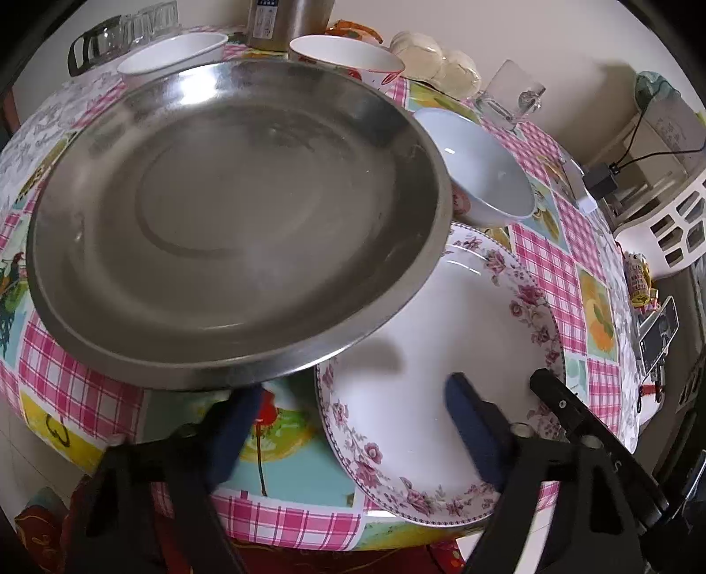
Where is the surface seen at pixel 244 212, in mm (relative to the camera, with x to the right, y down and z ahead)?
(-55, -47, 125)

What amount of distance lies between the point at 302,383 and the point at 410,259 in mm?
80

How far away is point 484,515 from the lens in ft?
0.32

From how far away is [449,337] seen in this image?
0.16m

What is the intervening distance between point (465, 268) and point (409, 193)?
7.3 centimetres

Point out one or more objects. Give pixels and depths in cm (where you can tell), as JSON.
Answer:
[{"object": "floral-rimmed white plate", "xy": [441, 353], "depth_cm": 15.4}, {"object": "strawberry bowl", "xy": [349, 58]}, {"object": "large steel plate", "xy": [230, 212], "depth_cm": 12.3}]

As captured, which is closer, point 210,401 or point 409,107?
point 210,401

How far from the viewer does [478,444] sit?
0.08 m

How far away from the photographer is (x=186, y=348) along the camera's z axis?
8.4 cm

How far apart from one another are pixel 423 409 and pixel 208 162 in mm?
190

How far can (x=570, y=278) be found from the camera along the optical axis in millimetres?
236

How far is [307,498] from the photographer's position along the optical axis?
0.11m

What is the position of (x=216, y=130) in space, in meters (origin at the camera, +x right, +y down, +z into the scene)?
(-0.090, -0.115, 0.136)

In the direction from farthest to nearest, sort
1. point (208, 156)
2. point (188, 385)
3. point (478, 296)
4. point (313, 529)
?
point (478, 296)
point (208, 156)
point (313, 529)
point (188, 385)

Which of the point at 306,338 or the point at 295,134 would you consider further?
the point at 295,134

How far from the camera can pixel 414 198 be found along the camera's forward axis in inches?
5.07

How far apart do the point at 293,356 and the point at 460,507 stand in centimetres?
12.5

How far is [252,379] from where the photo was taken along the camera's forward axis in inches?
2.78
